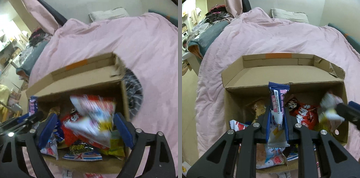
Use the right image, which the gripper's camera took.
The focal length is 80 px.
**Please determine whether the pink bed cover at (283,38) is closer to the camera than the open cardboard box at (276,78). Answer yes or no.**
No.

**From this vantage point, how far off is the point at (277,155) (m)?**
0.132 m.

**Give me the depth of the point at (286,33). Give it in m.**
0.598 m.

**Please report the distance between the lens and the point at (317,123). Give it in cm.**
16.2 cm.

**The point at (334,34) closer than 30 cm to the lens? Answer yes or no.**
No.

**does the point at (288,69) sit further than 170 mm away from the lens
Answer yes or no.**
Yes.

